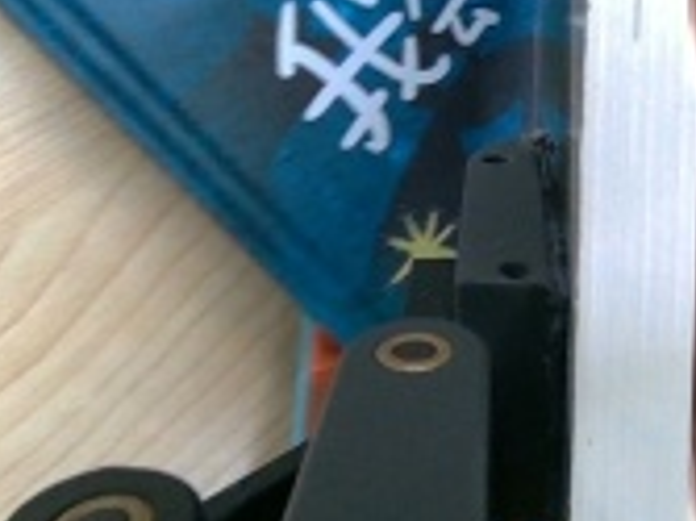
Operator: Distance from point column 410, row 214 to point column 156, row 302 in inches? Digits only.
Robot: 2.3
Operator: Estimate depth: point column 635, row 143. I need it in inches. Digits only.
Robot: 2.9
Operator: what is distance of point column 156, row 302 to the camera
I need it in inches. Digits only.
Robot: 8.2
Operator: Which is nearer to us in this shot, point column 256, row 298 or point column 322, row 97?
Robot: point column 322, row 97
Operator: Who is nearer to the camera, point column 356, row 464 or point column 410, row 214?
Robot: point column 356, row 464
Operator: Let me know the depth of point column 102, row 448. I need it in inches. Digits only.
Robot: 8.2
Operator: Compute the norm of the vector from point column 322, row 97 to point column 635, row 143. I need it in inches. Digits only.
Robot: 4.7
